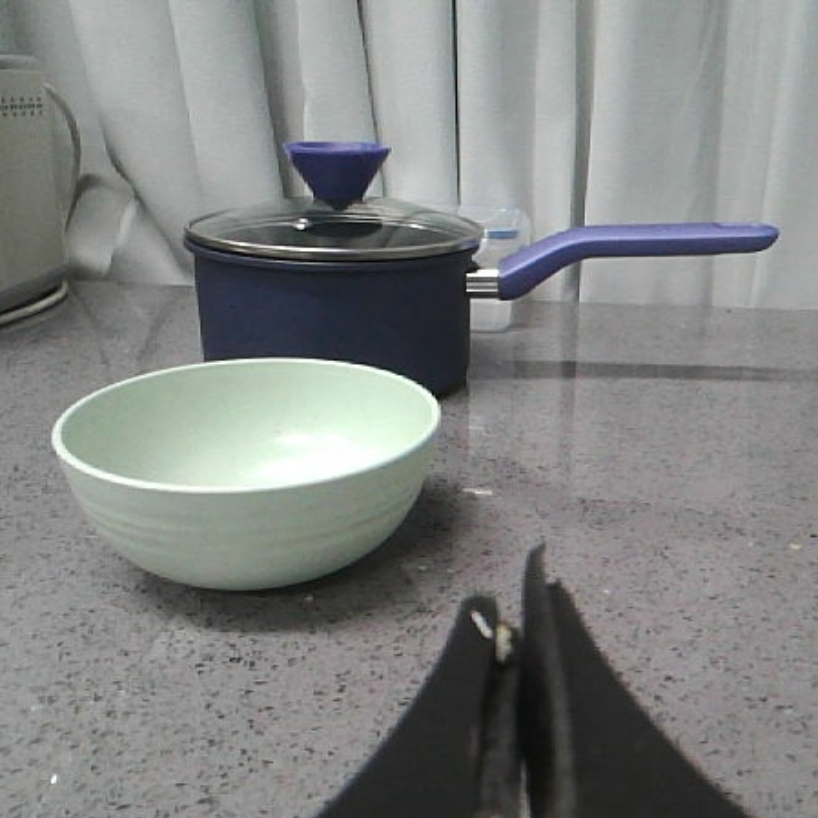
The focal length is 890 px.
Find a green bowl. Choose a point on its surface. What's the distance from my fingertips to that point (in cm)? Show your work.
Where the fingertips would meet: at (523, 662), depth ≈ 11.7 cm
Green bowl: at (246, 470), depth ≈ 38.7 cm
Ahead = object depth - fingertip depth = 38.7 - 11.7 = 27.0 cm
Right of the fingertips ≈ -11.2 cm
Down from the fingertips ≈ -0.8 cm
Total distance = sqrt(ahead^2 + right^2 + down^2) = sqrt(27.0^2 + (-11.2)^2 + (-0.8)^2) = 29.2 cm
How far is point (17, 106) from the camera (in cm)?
61.1
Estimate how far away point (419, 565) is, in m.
0.34
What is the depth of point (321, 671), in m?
0.28
